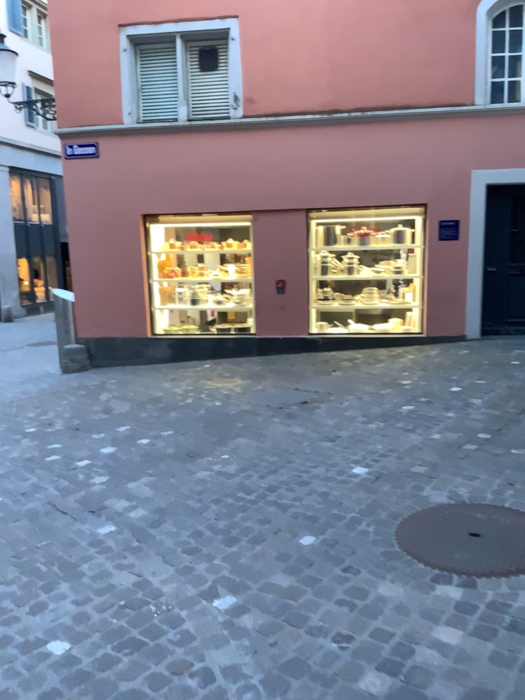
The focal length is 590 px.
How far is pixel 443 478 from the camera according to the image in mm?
3406

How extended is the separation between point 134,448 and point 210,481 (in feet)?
3.54

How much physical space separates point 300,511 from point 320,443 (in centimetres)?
118

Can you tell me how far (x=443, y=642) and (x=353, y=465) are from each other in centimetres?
178

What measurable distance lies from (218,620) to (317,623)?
0.37 m

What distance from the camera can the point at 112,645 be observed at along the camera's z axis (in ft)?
6.80

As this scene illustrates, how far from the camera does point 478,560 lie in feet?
8.17

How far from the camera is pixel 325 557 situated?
2.60 m

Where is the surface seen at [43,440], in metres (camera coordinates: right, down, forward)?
(-1.83, 0.82, 4.93)

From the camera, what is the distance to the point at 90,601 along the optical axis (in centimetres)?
237

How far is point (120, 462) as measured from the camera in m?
4.20

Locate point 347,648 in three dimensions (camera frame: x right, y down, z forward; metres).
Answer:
(0.29, 1.04, 1.99)

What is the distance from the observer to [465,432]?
4.20 metres

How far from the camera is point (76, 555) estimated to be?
2803 mm

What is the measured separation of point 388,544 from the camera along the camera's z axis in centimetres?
269

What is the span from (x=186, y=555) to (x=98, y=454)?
1939 mm

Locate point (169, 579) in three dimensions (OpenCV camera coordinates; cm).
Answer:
(-39, 102, 251)
